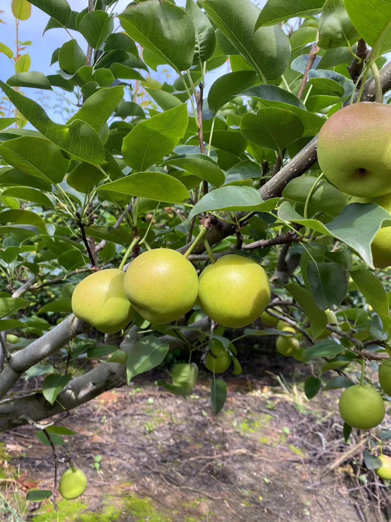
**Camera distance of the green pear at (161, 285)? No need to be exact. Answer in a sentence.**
Measured from the camera, the green pear at (161, 285) is 433mm away.

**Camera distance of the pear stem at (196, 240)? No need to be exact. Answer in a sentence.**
Measured from the camera, the pear stem at (196, 240) is 482mm away.

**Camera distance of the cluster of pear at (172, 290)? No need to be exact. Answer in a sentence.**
Measured from the camera, the cluster of pear at (172, 290) is 436mm away.

